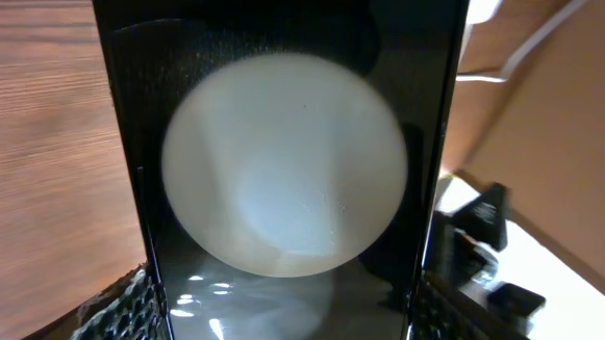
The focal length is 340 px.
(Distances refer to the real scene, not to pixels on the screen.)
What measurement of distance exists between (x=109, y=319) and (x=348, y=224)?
0.056 metres

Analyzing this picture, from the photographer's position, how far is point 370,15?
68 mm

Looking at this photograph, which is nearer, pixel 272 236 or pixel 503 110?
pixel 272 236

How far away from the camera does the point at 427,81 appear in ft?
0.241

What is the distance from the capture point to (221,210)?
0.081 meters

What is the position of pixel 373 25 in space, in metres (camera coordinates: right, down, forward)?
(0.014, -0.030, 0.069)

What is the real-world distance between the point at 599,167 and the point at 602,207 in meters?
0.080

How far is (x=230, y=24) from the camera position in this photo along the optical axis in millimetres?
67

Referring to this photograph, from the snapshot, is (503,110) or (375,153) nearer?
(375,153)

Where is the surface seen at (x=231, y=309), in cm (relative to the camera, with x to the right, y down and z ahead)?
(-2.0, 3.9, 9.4)

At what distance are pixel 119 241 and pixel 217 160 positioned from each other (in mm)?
290

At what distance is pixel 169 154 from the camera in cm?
7.6

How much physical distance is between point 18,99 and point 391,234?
8.95 inches

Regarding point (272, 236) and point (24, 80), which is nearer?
point (272, 236)

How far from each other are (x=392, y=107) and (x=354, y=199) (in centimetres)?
2.3

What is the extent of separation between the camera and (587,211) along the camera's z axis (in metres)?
0.705

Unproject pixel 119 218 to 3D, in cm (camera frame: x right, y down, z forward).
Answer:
(-16.4, 4.4, 29.6)

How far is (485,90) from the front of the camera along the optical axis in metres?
0.627

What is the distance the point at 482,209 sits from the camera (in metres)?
0.360

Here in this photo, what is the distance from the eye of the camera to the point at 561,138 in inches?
28.16

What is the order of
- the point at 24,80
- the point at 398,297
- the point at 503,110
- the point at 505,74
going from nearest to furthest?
the point at 398,297 → the point at 24,80 → the point at 505,74 → the point at 503,110

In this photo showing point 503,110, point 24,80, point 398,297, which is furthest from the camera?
point 503,110

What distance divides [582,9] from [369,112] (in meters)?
0.818
